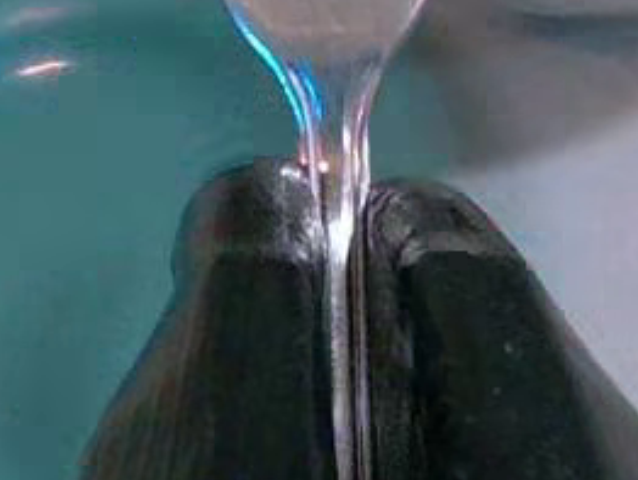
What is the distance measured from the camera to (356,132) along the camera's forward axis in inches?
4.18

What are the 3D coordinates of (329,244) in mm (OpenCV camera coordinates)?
(1, 0, 96)

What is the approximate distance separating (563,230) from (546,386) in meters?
0.15

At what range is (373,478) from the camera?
0.249 feet

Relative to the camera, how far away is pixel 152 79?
0.26m

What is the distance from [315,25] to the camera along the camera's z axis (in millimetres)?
109

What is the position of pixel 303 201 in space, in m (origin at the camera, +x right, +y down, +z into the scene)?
(-0.002, -0.004, 0.095)

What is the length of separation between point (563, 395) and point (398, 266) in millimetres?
20

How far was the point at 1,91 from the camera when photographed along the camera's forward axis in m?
0.28

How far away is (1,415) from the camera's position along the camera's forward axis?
8.68 inches

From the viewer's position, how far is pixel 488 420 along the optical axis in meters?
0.06

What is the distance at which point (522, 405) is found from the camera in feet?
0.21

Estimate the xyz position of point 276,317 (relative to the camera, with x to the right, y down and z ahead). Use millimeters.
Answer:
(-3, 5, 70)

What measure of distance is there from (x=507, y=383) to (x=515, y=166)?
0.17 metres

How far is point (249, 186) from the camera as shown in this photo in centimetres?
9.5
